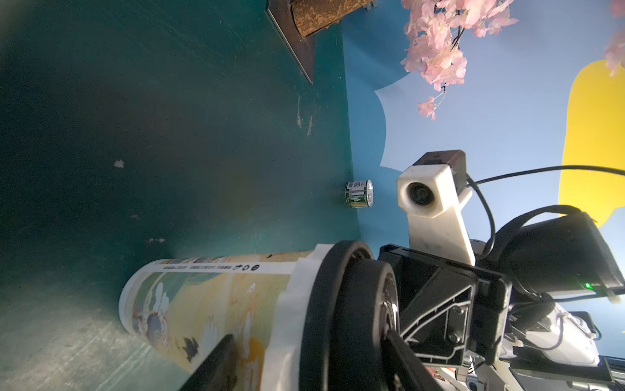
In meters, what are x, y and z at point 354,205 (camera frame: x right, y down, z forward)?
(0.115, 0.005, 0.565)

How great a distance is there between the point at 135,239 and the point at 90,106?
0.088 meters

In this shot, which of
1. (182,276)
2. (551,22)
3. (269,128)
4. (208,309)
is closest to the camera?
(208,309)

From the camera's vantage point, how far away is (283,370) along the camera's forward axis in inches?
2.85

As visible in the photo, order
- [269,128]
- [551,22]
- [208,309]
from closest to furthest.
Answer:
[208,309] < [269,128] < [551,22]

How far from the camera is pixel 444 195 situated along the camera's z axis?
150 mm

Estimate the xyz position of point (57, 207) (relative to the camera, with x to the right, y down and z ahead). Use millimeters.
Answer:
(-150, 2, 130)

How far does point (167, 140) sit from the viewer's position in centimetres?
18.3

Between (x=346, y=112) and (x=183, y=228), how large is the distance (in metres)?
0.494

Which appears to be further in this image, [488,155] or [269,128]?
[488,155]

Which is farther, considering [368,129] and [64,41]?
[368,129]

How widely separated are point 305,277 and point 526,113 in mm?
636

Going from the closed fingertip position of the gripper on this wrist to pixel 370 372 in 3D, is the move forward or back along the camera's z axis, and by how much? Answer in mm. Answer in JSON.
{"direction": "back", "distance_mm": 24}

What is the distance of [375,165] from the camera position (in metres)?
0.610

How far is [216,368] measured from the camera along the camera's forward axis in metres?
0.073

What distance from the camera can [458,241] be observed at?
0.541ft

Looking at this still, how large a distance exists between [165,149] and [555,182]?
731 millimetres

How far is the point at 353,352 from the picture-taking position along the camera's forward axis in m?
0.074

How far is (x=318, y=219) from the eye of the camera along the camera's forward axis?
0.424 metres

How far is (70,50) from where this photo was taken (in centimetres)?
13.5

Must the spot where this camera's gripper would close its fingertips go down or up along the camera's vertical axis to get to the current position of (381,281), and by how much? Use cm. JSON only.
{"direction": "up", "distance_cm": 2.1}

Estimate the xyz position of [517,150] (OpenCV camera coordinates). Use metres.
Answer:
(0.466, -0.112, 0.489)

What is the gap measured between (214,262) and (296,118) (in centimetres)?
28.1

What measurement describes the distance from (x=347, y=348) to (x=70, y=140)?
7.49 inches

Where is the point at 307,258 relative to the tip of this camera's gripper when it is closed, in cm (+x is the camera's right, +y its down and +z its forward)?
(-0.1, -2.7, 0.5)

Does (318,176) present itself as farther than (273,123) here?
Yes

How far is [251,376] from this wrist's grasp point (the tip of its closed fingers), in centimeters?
2.8
